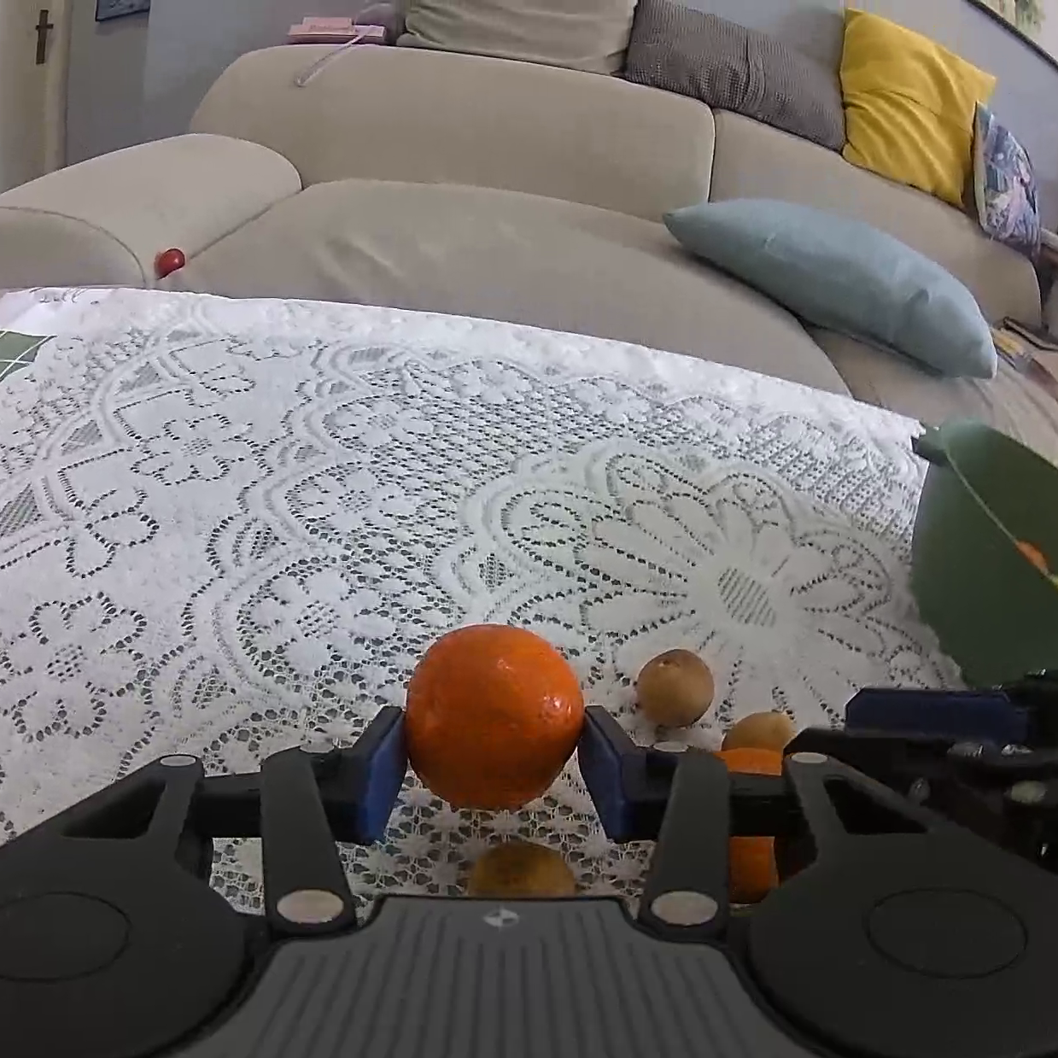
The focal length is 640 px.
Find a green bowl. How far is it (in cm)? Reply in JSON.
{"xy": [1001, 618], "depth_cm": 21.3}
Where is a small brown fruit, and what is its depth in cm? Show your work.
Position in the image: (674, 684)
Edge pixels: (675, 649), (675, 727)
Span in pixels = 727 − 649 = 78 px
Real span ≈ 2.6 cm
Depth = focal length × real span / span in pixels = 640 × 2.6 / 78 = 21.3 cm
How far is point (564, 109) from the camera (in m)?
0.931
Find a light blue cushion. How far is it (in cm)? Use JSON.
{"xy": [844, 275], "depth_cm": 61.2}
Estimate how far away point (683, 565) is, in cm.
28.0
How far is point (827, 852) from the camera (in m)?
0.065
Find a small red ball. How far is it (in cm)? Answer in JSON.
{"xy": [171, 260], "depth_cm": 54.7}
